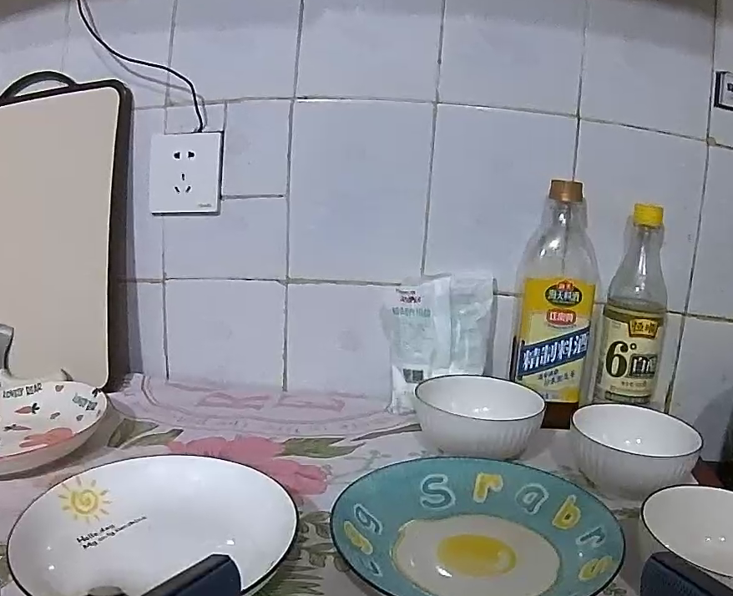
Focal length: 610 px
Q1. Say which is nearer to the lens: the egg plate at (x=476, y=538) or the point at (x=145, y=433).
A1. The egg plate at (x=476, y=538).

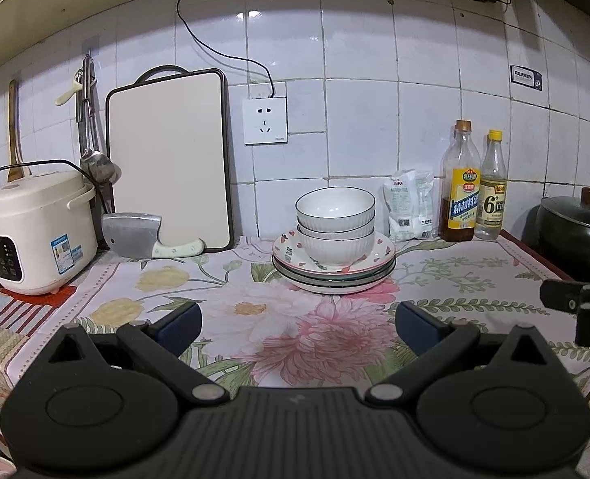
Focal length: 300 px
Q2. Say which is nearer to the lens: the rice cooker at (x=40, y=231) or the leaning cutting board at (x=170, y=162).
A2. The rice cooker.

